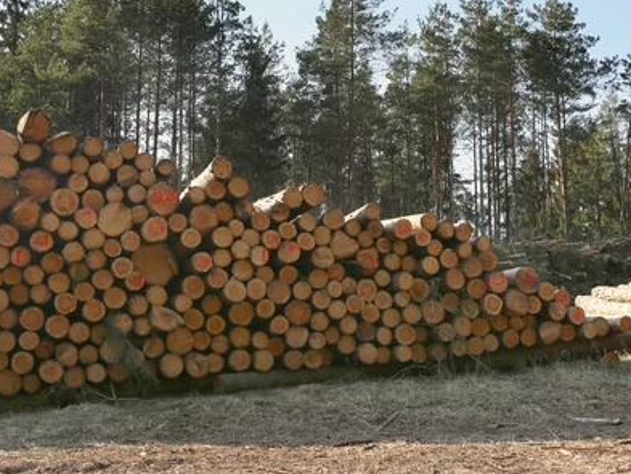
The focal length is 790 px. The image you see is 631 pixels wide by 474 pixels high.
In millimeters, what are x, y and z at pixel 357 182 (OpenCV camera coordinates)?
(2086, -2722, 39490)

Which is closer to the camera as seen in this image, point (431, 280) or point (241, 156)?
point (431, 280)

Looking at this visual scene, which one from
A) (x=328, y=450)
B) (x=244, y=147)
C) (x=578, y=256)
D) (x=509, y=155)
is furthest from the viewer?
(x=509, y=155)

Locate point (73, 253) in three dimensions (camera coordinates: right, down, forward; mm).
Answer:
(-2286, 150, 7656)

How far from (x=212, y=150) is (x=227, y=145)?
3.56ft

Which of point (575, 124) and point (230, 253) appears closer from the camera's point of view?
point (230, 253)

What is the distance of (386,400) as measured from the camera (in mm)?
7333

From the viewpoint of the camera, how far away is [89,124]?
33.5 meters

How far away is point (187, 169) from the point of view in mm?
35219

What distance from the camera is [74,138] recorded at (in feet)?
25.8

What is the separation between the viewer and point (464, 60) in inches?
1416

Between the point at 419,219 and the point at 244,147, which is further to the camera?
the point at 244,147

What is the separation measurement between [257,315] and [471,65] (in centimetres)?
3011

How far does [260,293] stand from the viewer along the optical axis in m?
8.04

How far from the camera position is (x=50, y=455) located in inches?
230

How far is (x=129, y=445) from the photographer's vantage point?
20.1 feet

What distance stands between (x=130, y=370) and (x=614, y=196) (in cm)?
3774

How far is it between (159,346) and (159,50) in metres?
26.3

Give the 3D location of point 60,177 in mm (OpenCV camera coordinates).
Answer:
(-2457, -575, 7803)

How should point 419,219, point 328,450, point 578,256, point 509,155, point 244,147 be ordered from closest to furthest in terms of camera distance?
point 328,450, point 419,219, point 578,256, point 244,147, point 509,155

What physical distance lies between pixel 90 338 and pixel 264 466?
10.3ft

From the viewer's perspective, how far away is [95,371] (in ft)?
25.5

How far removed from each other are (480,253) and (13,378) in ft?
16.3
